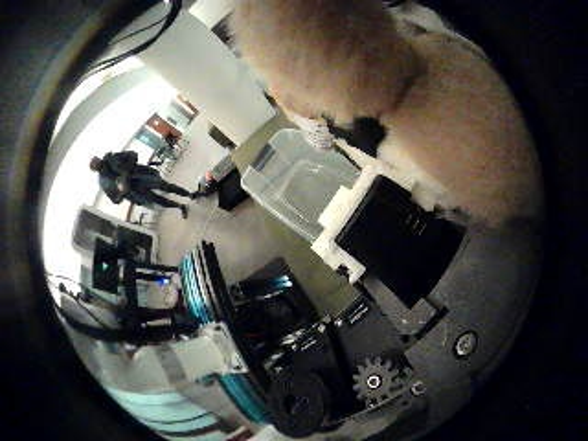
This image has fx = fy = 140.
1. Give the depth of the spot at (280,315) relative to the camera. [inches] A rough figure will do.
about 23 in
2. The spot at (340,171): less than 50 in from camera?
yes
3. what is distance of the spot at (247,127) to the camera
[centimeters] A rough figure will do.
about 116 cm
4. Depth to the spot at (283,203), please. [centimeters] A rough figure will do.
about 61 cm
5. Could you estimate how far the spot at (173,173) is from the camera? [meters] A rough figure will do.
about 3.47 m
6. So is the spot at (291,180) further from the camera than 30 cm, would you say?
yes
